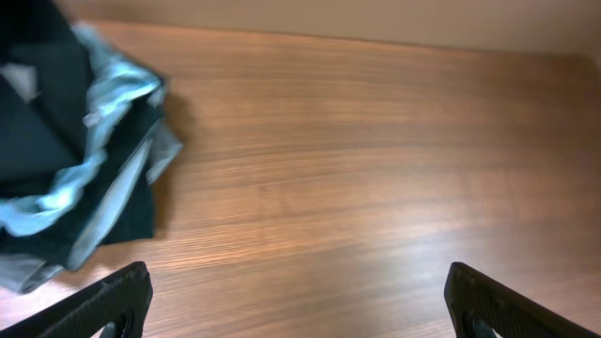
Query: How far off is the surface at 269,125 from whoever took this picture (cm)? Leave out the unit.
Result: 47.8
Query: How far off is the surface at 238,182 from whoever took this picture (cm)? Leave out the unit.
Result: 43.5
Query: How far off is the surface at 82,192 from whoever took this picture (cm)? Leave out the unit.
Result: 28.7
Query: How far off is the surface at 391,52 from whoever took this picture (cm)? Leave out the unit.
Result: 60.6
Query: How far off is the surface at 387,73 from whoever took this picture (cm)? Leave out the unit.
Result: 58.4
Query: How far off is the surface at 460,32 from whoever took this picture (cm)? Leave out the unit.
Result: 61.9
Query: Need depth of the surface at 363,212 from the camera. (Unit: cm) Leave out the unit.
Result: 47.3
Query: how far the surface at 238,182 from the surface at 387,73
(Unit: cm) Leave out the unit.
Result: 35.8
